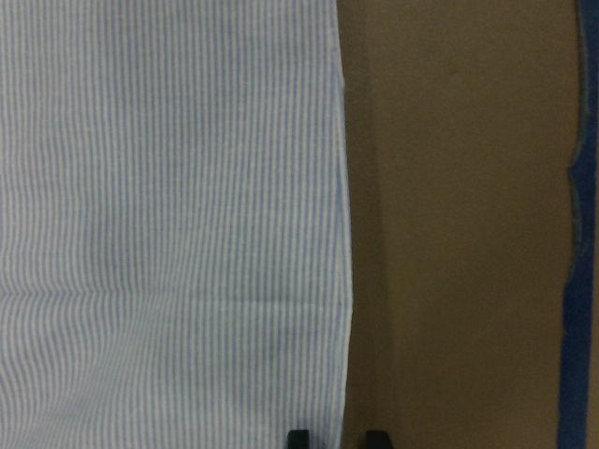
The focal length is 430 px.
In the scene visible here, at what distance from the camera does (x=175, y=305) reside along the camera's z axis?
0.501 feet

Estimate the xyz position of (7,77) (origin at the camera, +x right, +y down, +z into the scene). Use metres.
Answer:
(-0.106, -0.053, 0.155)

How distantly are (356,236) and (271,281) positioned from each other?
3.4 cm

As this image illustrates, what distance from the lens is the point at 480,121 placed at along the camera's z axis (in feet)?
0.488

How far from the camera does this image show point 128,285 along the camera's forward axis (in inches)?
6.13

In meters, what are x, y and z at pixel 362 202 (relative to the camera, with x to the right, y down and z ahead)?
(0.022, -0.007, 0.153)

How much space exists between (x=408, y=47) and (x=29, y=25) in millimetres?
134

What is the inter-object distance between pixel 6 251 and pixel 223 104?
0.314 feet

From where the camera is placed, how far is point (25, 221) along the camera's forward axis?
158mm

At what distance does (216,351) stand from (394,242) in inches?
2.87

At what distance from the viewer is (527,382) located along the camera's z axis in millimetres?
153

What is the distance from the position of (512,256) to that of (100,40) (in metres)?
0.163

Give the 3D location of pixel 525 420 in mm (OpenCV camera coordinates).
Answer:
(80, 71, 154)

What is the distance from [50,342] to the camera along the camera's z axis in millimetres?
154

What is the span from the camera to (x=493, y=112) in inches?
5.83

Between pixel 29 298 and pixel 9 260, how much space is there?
16mm

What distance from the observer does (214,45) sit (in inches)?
5.94

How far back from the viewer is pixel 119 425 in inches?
5.93
